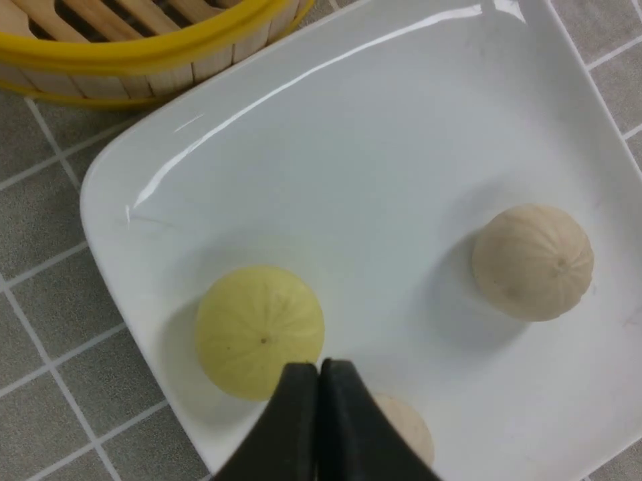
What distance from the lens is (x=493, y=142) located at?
0.999ft

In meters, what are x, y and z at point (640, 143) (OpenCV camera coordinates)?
(0.170, -0.052, 0.332)

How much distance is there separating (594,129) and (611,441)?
0.517 ft

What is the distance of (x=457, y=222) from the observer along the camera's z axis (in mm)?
292

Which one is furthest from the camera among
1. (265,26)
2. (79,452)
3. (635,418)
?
(635,418)

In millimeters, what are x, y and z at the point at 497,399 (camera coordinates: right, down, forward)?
(83, 75, 288)

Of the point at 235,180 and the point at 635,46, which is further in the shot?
the point at 635,46

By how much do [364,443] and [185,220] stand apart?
19.3 cm

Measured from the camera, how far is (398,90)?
0.950ft

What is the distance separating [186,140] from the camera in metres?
0.260

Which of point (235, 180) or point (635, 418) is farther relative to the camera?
point (635, 418)

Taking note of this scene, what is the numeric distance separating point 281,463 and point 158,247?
19.2 centimetres

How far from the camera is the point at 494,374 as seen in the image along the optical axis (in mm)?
289

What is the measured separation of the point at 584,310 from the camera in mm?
302

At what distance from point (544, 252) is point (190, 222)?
0.151m

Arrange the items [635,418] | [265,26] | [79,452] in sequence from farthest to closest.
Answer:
1. [635,418]
2. [79,452]
3. [265,26]

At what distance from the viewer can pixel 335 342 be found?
0.898 feet

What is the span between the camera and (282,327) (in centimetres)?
23.4

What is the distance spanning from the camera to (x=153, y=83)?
23.6 centimetres

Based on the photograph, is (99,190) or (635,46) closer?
(99,190)

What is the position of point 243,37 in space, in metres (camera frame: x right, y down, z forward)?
(-0.028, -0.075, 0.222)

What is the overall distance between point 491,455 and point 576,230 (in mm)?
111

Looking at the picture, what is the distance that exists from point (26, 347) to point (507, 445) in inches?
8.79
